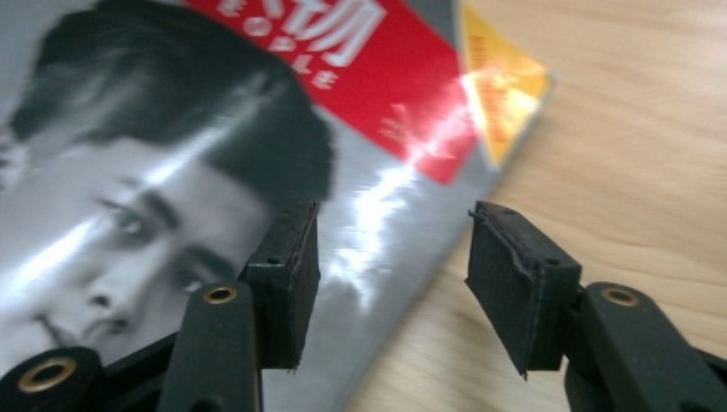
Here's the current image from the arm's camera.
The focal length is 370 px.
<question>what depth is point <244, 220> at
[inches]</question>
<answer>Approx. 5.1 in.</answer>
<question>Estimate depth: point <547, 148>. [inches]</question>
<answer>Approx. 6.0 in.</answer>
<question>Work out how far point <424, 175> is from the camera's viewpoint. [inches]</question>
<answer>Approx. 5.5 in.</answer>
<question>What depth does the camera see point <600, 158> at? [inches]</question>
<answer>Approx. 5.8 in.</answer>
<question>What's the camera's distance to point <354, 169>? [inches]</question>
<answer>Approx. 5.6 in.</answer>
